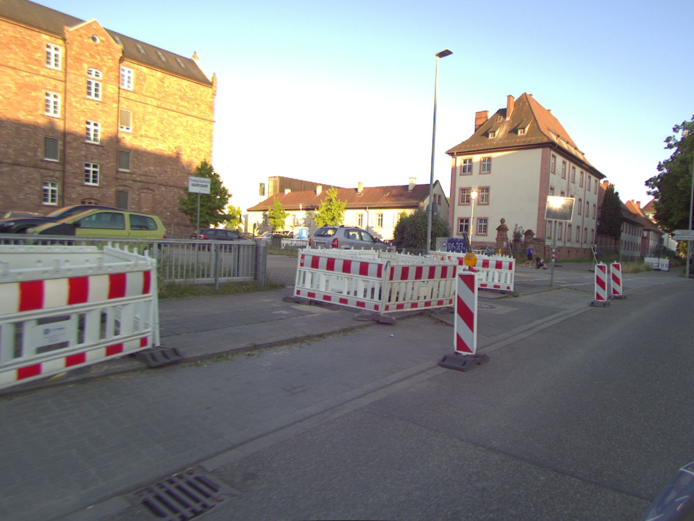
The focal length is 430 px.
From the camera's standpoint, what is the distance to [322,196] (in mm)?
67795

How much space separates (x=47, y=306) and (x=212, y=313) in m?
3.68

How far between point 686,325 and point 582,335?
3.18 meters

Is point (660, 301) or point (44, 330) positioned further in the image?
point (660, 301)

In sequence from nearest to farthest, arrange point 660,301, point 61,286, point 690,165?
point 61,286, point 660,301, point 690,165

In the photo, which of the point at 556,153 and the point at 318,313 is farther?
the point at 556,153

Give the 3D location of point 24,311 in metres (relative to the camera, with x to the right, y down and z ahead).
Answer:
(-2.74, 0.41, 3.66)

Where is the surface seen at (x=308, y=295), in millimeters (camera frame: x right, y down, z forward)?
(-804, 709, 8964)

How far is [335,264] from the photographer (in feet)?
28.5

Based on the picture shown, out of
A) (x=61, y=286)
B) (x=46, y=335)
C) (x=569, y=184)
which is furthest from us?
(x=569, y=184)

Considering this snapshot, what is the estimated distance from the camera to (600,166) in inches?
2343

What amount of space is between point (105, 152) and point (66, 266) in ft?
133

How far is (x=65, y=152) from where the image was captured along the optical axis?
126 ft

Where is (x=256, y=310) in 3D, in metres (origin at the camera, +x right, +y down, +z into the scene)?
(-1.69, 0.89, 8.02)

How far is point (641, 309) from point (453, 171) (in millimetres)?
40211

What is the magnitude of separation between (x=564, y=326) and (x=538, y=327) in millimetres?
615

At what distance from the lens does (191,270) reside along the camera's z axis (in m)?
9.81

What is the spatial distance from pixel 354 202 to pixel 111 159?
30.9 m

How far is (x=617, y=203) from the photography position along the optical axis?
70.4 meters

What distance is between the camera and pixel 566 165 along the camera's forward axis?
4768 cm

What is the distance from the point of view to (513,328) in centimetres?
810

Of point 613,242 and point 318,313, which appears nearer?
point 318,313

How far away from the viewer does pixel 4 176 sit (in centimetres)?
3584
